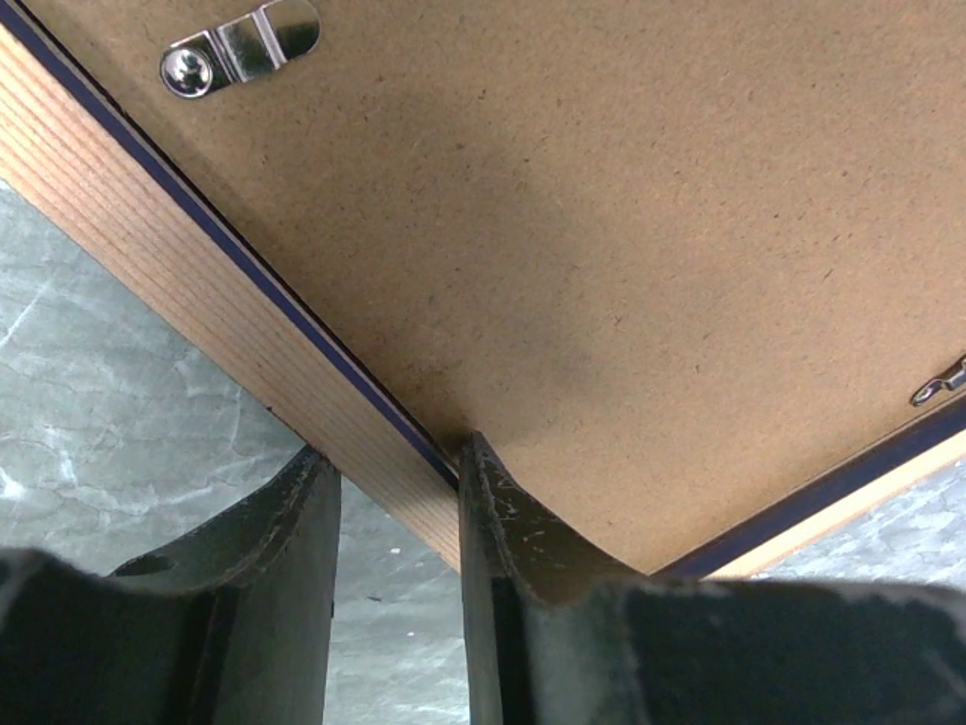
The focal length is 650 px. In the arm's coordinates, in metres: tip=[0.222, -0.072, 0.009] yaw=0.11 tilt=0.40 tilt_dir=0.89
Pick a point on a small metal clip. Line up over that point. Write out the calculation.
Small metal clip: at (953, 378)
Going straight down, the gripper lands at: (403, 443)
Gap right in the image ~ 0.155 m
Gap up in the image ~ -0.005 m (as if seen from straight overhead; perspective puts the point's pixel above the landing spot)
Image right, in the arm's axes = (cos(yaw), sin(yaw)) = (cos(0.11), sin(0.11)) = (0.994, 0.110)
Image up, in the arm's axes = (-sin(yaw), cos(yaw)) = (-0.110, 0.994)
Move = gap right * image right + gap up * image up = 0.155 * (0.994, 0.110) + (-0.005) * (-0.110, 0.994) = (0.155, 0.012) m
Target = tip + move = (0.222, -0.072) + (0.155, 0.012) = (0.377, -0.060) m
Length of the move = sqrt(0.155**2 + 0.012**2) = 0.155 m
Lined up already (within 0.02 m)? 0.155 >= 0.02, so no
